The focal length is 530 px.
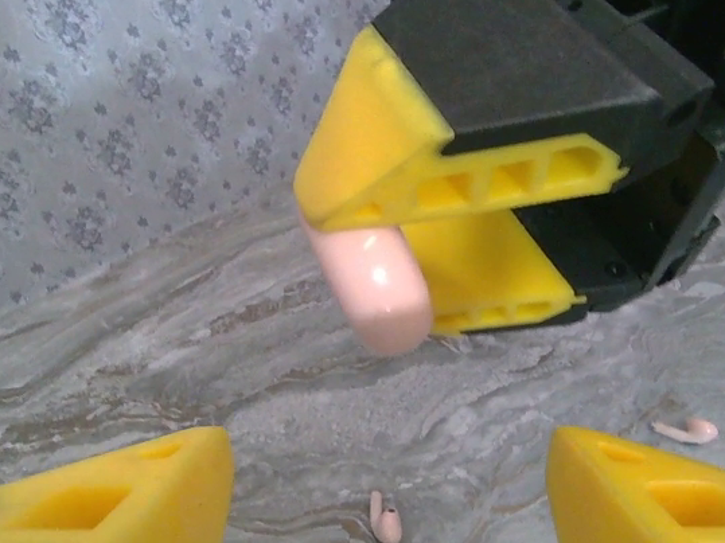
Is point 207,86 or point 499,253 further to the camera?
point 207,86

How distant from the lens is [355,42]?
4.10 inches

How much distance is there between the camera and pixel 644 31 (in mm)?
93

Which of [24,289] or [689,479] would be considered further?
[24,289]

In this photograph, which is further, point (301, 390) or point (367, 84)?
point (301, 390)

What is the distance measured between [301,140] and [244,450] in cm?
51.0

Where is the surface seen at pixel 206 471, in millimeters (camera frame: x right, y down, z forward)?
(-24, 31, 82)

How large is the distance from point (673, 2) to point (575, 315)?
3.46 inches

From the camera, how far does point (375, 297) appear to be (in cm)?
11.3

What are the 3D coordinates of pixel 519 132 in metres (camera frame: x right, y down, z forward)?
(0.026, -0.023, 0.087)

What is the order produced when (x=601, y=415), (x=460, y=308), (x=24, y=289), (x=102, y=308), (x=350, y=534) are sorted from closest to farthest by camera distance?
(x=460, y=308)
(x=350, y=534)
(x=601, y=415)
(x=102, y=308)
(x=24, y=289)

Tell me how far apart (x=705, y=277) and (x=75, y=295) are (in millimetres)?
563

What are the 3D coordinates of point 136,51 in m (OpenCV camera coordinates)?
(-0.236, -0.230, 0.551)

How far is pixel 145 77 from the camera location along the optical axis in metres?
0.56

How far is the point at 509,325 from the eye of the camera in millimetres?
159

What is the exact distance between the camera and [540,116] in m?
0.09

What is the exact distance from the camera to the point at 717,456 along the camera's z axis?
0.28 metres

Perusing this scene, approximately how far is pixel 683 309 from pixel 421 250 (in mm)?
320

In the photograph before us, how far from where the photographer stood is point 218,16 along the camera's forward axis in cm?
60.5

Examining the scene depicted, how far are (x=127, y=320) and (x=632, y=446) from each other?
0.46 metres

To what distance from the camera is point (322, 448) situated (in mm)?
323

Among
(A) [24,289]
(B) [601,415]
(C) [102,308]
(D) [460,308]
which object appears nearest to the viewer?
(D) [460,308]

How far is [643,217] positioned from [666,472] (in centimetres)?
8.2
